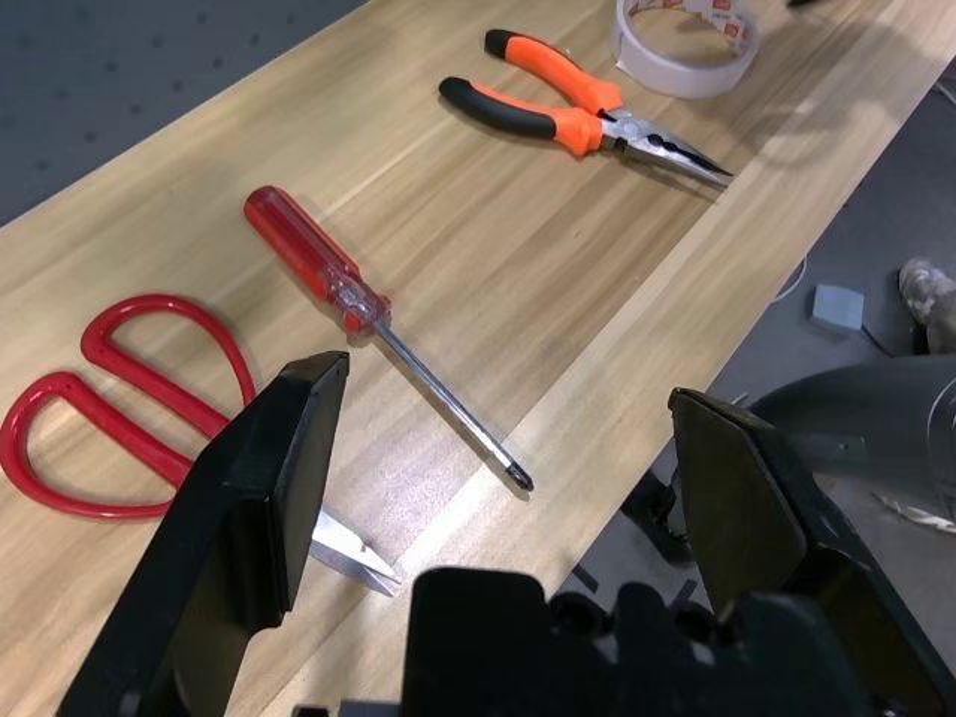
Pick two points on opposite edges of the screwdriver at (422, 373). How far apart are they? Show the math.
Real span ≈ 17.9 cm
Edges: (252, 194), (532, 488)
Span in the image = √((532 - 252)² + (488 - 194)²) = 406 px
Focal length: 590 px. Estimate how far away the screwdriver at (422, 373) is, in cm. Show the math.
Depth = focal length · real span / span in the image = 590 · 17.9 / 406 = 26.0 cm
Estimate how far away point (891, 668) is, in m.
0.067
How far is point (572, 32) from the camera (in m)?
0.355
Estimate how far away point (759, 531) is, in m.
0.087
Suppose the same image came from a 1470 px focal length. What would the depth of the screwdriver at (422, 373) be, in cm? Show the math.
Depth = focal length · real span / span in the image = 1470 · 17.9 / 406 = 64.8 cm
